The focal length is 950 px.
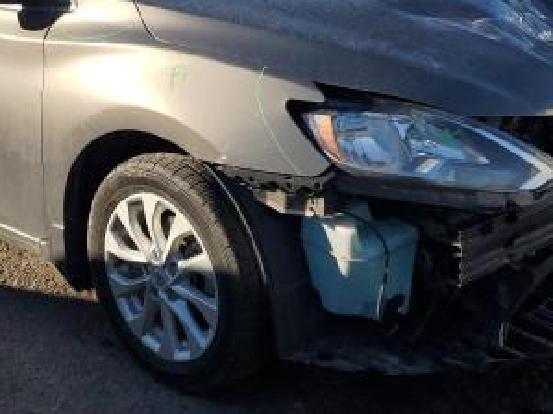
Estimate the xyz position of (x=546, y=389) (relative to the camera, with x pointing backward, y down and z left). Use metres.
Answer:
(-2.99, 0.53, -0.80)

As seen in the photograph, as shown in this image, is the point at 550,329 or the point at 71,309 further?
the point at 71,309

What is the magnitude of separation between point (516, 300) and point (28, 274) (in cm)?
198

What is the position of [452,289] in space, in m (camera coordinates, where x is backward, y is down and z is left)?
(-2.56, 0.21, -0.45)

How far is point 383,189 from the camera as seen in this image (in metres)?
2.44

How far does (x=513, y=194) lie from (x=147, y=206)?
104 centimetres

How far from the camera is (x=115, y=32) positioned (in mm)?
2830

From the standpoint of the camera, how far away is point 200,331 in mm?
2856

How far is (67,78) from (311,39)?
0.80m

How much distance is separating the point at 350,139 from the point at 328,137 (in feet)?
0.19

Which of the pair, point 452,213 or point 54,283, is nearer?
point 452,213

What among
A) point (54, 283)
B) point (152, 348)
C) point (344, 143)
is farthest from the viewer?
point (54, 283)

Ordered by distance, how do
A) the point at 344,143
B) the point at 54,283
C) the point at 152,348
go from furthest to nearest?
the point at 54,283 > the point at 152,348 > the point at 344,143

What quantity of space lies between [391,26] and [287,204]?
64cm

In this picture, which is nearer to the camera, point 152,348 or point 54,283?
point 152,348

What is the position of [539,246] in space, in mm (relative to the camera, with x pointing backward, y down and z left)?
(-2672, 102, -705)

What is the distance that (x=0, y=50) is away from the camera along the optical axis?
10.2 feet

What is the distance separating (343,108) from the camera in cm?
251

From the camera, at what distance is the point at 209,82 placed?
261cm

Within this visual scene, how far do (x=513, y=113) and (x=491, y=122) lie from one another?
0.06 metres

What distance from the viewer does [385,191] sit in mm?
2441

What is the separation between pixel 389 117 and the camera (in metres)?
2.49

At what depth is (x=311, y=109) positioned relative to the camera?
8.25 ft
